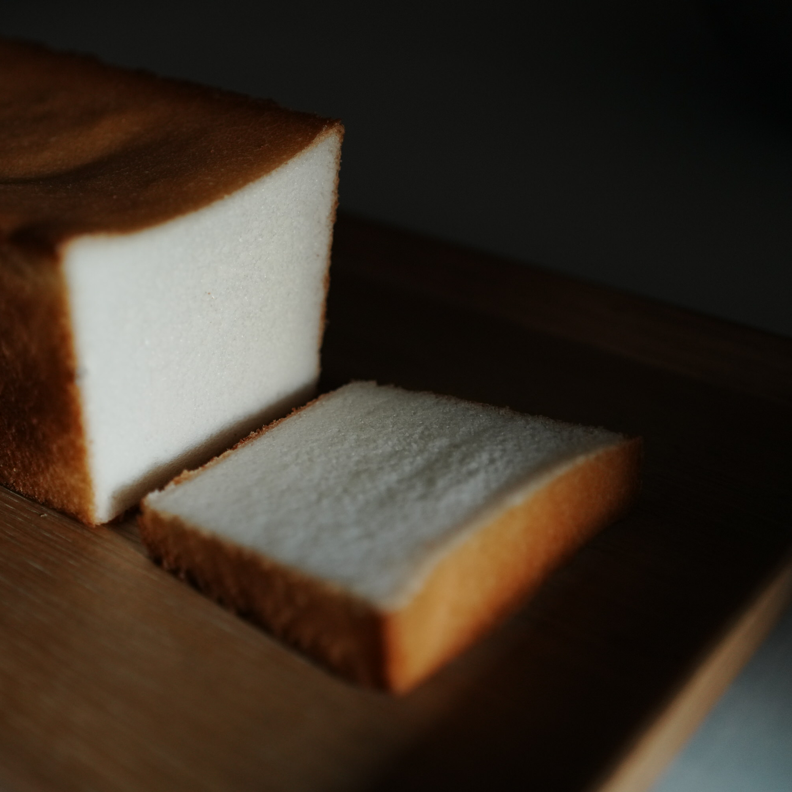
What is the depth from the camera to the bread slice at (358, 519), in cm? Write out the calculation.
Opposite edges: (140, 503), (623, 503)
True size across the view ≈ 12.8 cm
Size in pixels = 623 - 140 = 483 px
Focal length ≈ 1320 px
Depth = focal length × true size / size in pixels = 1320 × 12.8 / 483 = 35.0 cm
